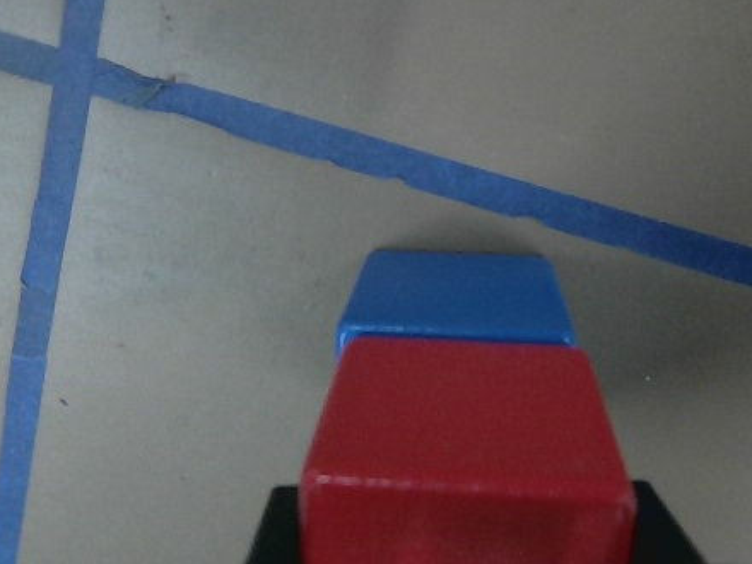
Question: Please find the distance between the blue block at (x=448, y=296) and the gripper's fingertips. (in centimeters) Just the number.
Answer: 5

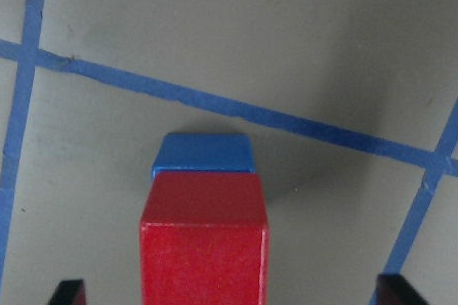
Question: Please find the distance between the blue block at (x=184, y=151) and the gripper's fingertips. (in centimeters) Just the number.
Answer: 9

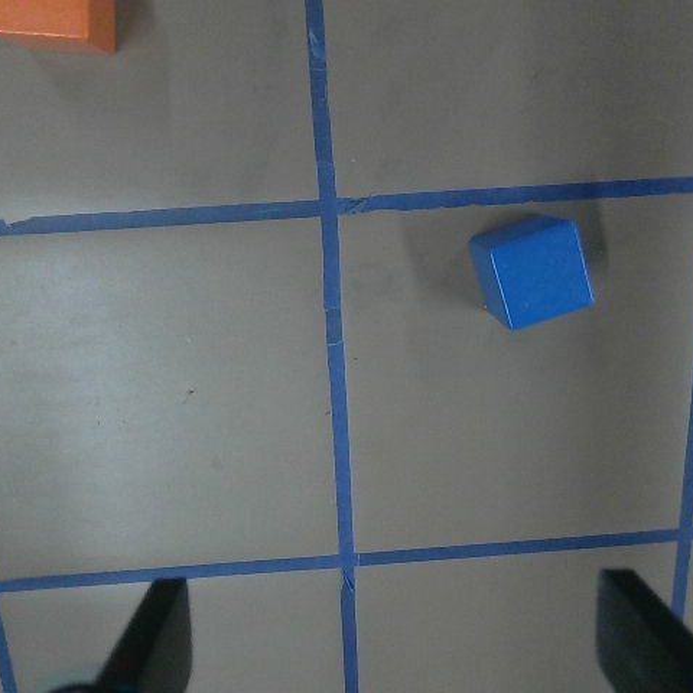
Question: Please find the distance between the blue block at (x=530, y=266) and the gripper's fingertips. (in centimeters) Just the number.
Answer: 24

